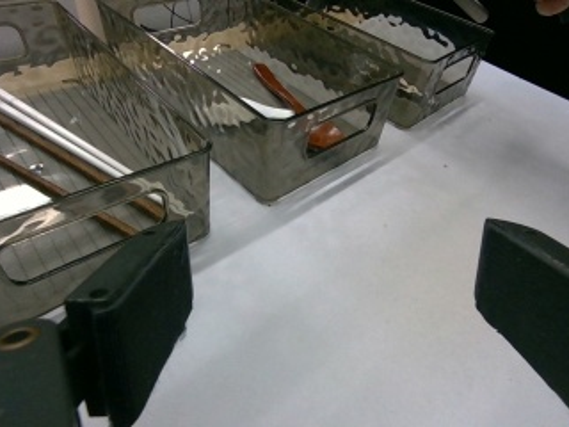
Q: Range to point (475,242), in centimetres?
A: From the lens, point (475,242) is about 30.1 centimetres away.
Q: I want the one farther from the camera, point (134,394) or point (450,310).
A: For point (134,394) versus point (450,310), the deeper object is point (450,310).
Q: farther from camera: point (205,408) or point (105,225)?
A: Of point (205,408) and point (105,225), the one farther from the camera is point (105,225).
